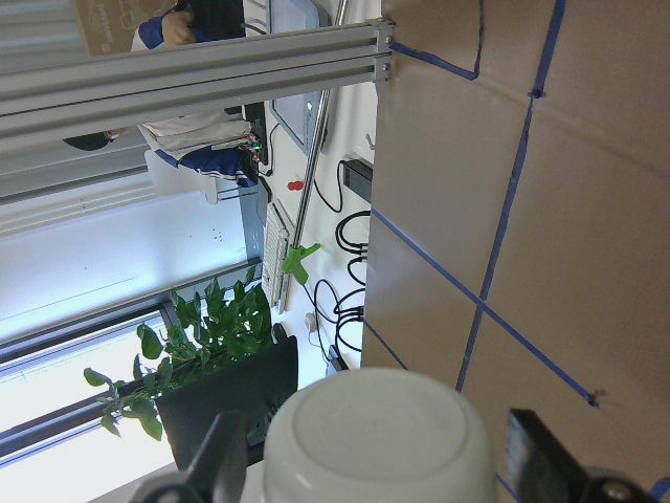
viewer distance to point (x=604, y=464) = 48.9 cm
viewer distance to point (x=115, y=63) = 43.8 cm
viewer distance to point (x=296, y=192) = 117.0 cm
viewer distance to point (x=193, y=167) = 165.4 cm
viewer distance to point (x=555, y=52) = 40.1 cm
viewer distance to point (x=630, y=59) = 35.0 cm
